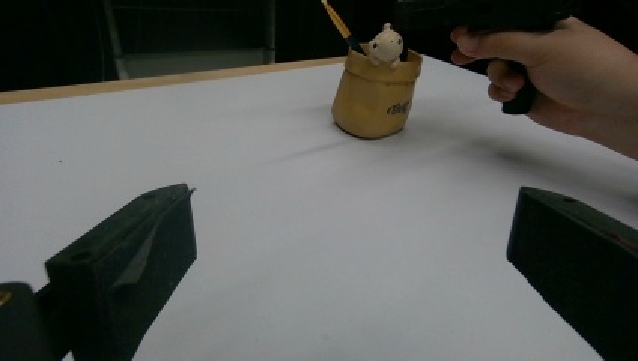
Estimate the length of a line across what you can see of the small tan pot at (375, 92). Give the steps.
True span ≈ 7.2 cm
Opposite edges: (363, 138), (383, 64)
Span in the image = √((383 − 363)² + (138 − 64)²) = 77 px
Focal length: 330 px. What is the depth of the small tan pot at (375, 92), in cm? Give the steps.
Distance from the camera = focal length × true span ÷ span in the image = 330 × 7.2 ÷ 77 = 30.9 cm
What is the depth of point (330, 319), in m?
0.17
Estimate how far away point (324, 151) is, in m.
0.31
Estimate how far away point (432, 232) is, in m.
0.23
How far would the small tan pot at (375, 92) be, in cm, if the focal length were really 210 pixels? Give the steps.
Distance from the camera = focal length × true span ÷ span in the image = 210 × 7.2 ÷ 77 = 19.6 cm
